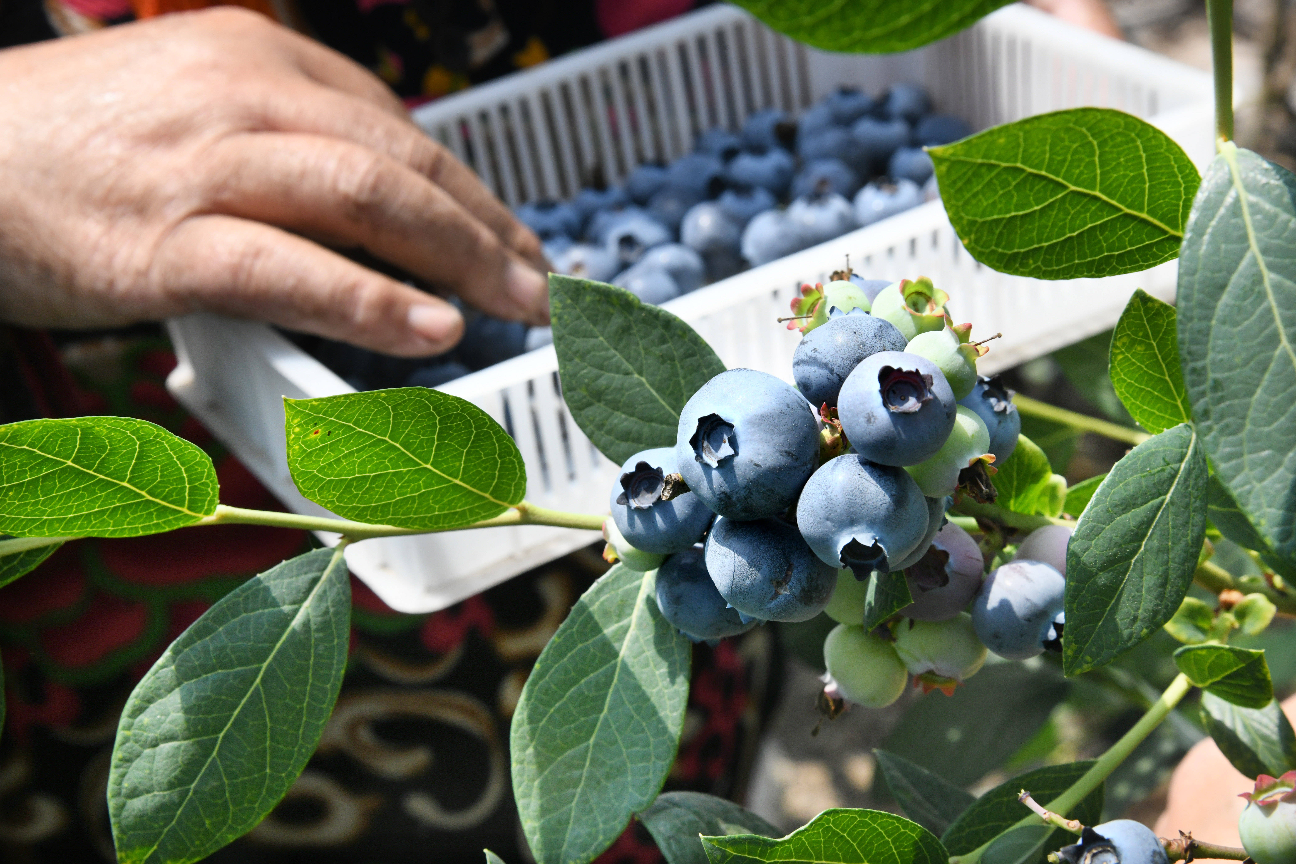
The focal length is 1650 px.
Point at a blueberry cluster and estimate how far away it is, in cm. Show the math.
Pixel: (845, 496)
Endpoints: (635, 454), (1063, 566)
Size in pixels = sqrt((1063 - 635)^2 + (566 - 454)^2) = 442 px
True size ≈ 5.3 cm
Depth = focal length * true size / size in pixels = 1650 * 5.3 / 442 = 19.8 cm
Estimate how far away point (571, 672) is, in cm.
22.5
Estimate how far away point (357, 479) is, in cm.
21.0
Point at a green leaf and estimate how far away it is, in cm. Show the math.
Pixel: (1068, 193)
Endpoints: (941, 193), (1192, 193)
Size in pixels = 1192 - 941 = 251 px
True size ≈ 3.0 cm
Depth = focal length * true size / size in pixels = 1650 * 3.0 / 251 = 19.7 cm
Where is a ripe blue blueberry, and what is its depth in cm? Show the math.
Pixel: (747, 444)
Endpoints: (743, 369), (751, 518)
Size in pixels = sqrt((751 - 743)^2 + (518 - 369)^2) = 149 px
True size ≈ 1.7 cm
Depth = focal length * true size / size in pixels = 1650 * 1.7 / 149 = 18.8 cm
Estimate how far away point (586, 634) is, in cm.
22.7
